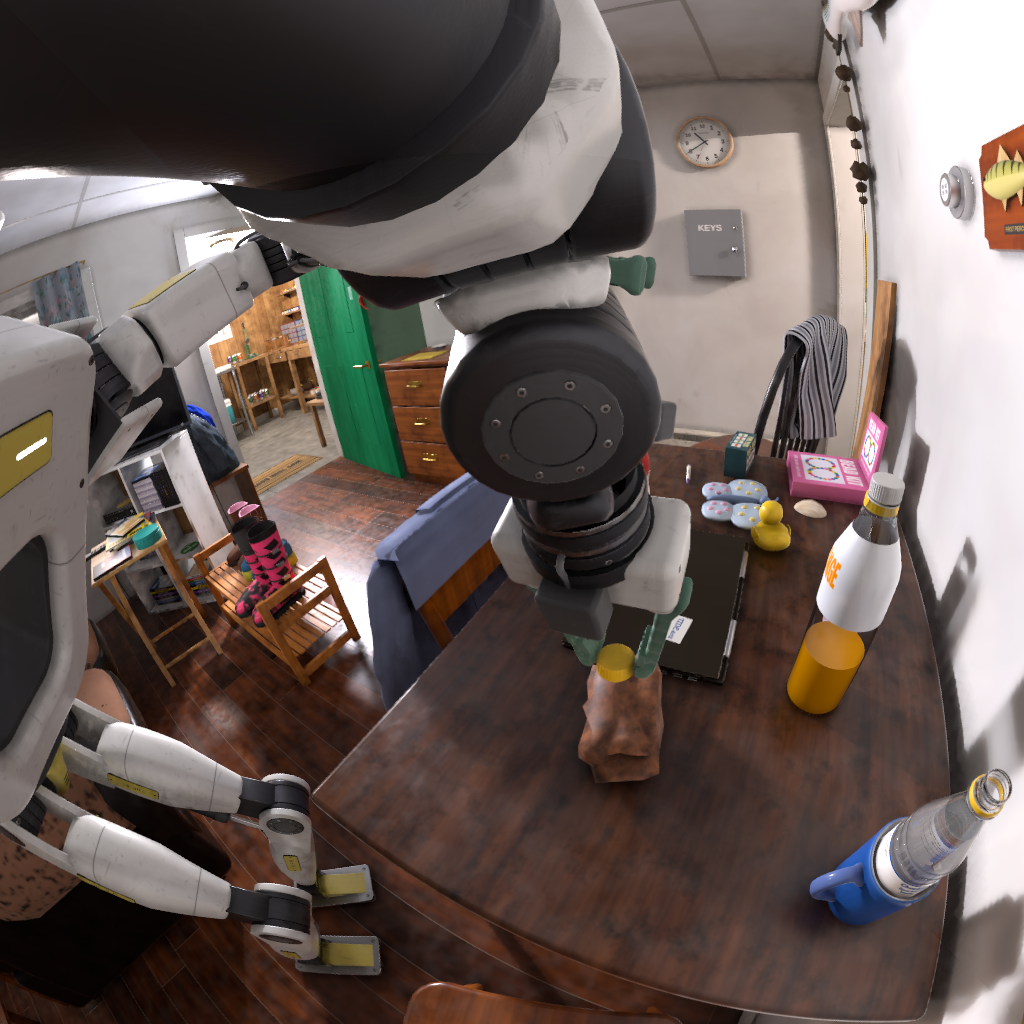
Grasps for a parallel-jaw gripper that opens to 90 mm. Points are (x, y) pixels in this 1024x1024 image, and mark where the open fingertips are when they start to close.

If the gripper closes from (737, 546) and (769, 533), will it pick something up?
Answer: No

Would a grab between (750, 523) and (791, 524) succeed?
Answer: Yes

